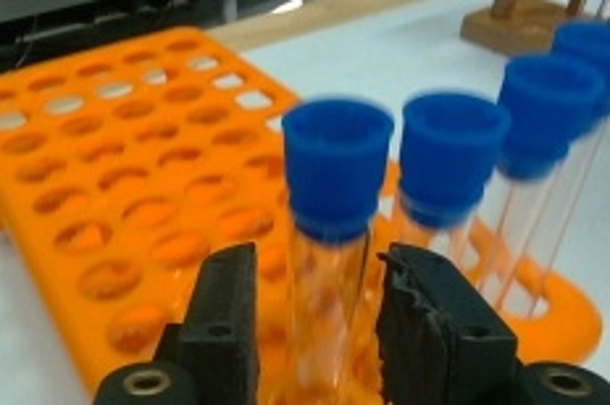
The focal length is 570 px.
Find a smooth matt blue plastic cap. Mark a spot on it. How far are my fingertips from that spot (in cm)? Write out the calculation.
Where the fingertips would meet: pixel (316, 312), depth ~ 11.4 cm
Smooth matt blue plastic cap: pixel (335, 127), depth ~ 7.3 cm
Forward = object depth - fingertip depth = 7.3 - 11.4 = -4.1 cm
Right of the fingertips ~ -0.1 cm
Down from the fingertips ~ -2.6 cm
Distance = sqrt(forward**2 + right**2 + down**2) = sqrt((-4.1)**2 + (-0.1)**2 + (-2.6)**2) = 4.9 cm
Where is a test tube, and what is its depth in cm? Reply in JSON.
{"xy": [553, 88], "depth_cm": 10.0}
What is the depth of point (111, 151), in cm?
21.9
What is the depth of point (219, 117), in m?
0.234
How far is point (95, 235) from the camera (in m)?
0.182
